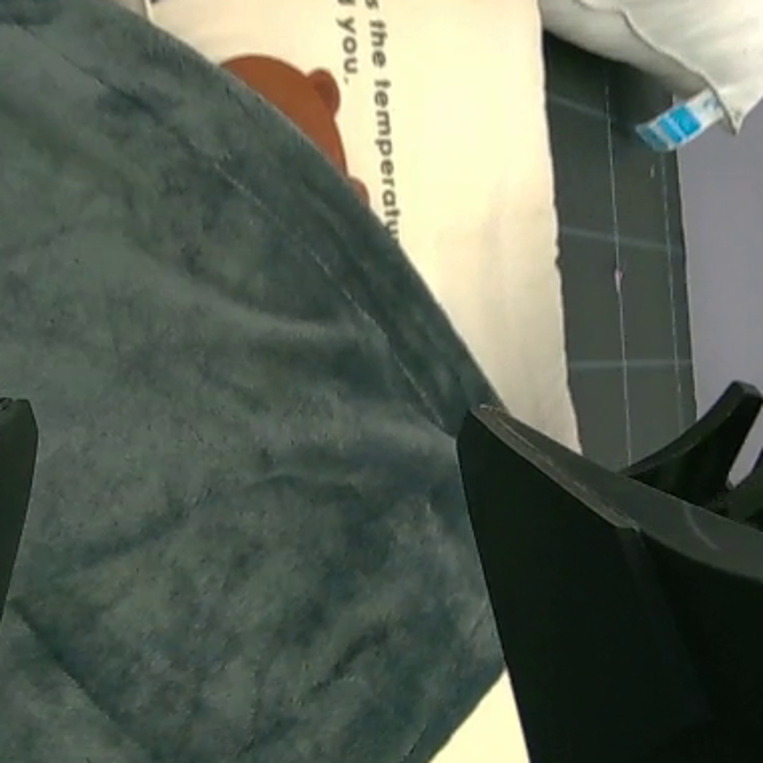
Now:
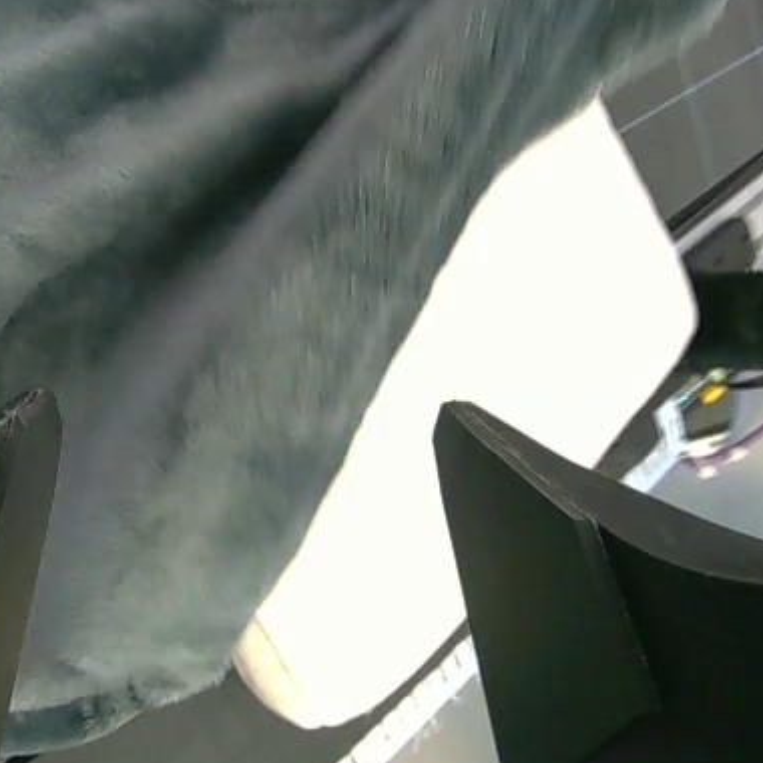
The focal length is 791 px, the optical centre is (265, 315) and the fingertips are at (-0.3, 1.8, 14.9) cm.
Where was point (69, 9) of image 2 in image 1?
[323, 310]
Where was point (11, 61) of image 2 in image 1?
[282, 327]
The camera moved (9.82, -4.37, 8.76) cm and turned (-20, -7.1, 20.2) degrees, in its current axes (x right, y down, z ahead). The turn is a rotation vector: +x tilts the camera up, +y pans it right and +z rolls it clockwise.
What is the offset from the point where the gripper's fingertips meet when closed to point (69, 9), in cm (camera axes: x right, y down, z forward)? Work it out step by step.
Same point in image 1: (323, 310)
Lens distortion: small
Corrected for the turn = (323, 310) rotated by (20, 7.1, -20.2) degrees = (372, -16)
Disparity in x = 372 - 69 = 303 px
Pixels from centre = 372 - 265 = 107 px
Depth = (focal length * move right - pixels from centre * move ahead) / disparity = (791 * 9.82 - 107 * 8.76) / 303 = (7767.62 - 937.32) / 303 = 6830.3 / 303 = 22.5 cm
Right of the camera = (x - centre x) * depth / focal length = (69 - 265) * 22.5 / 791 = -5.6 cm
Down from the camera = (y - centre y) * depth / focal length = (9 - 315) * 22.5 / 791 = -8.7 cm
From the fingertips = (right, down, depth) - fingertips = (-5.6, -8.7, 22.5) - (-0.3, 1.8, 14.9) = (-5.3, -10.5, 7.6) cm
Between the fingers? no
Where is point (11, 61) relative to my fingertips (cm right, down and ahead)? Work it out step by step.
Same point in image 1: (282, 327)
Lens distortion: small
Corrected for the turn = (282, 327) rotated by (20, 7.1, -20.2) degrees = (336, 19)
Disparity in x = 336 - 11 = 325 px
Pixels from centre = 336 - 265 = 71 px
Depth = (focal length * move right - pixels from centre * move ahead) / disparity = (791 * 9.82 - 71 * 8.76) / 325 = (7767.62 - 621.96) / 325 = 7145.66 / 325 = 22.0 cm
Right of the camera = (x - centre x) * depth / focal length = (11 - 265) * 22.0 / 791 = -7.1 cm
Down from the camera = (y - centre y) * depth / focal length = (61 - 315) * 22.0 / 791 = -7.1 cm
From the fingertips = (right, down, depth) - fingertips = (-7.1, -7.1, 22.0) - (-0.3, 1.8, 14.9) = (-6.8, -8.9, 7.1) cm
Between the fingers? no
